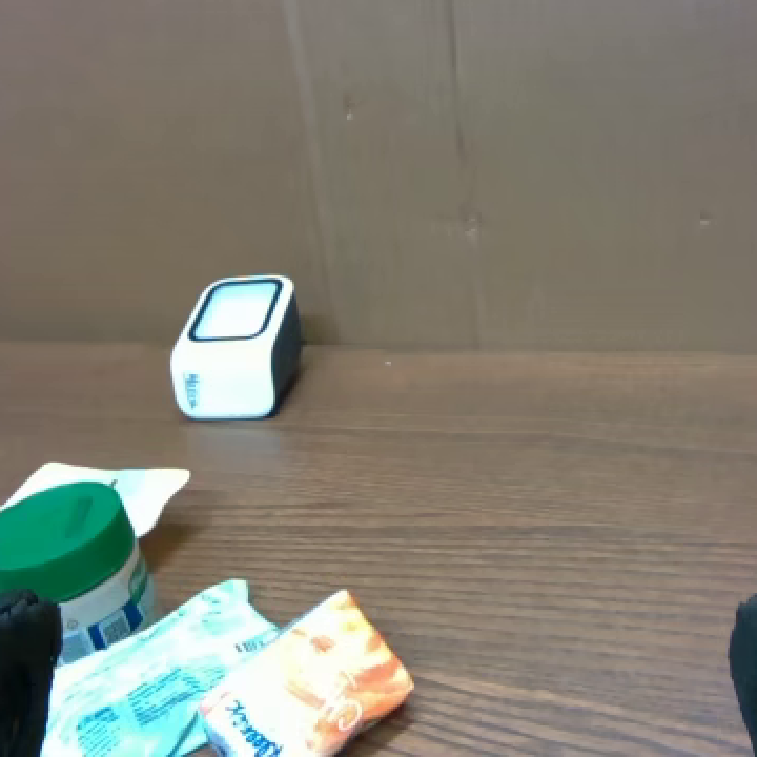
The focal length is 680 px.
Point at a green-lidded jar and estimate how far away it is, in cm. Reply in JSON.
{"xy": [57, 545], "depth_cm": 29.9}
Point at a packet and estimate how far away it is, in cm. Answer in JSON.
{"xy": [322, 684], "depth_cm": 27.4}
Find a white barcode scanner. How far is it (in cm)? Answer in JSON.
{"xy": [238, 345], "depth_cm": 56.1}
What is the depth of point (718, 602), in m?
0.33
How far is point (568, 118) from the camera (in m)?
0.54
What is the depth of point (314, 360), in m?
0.68
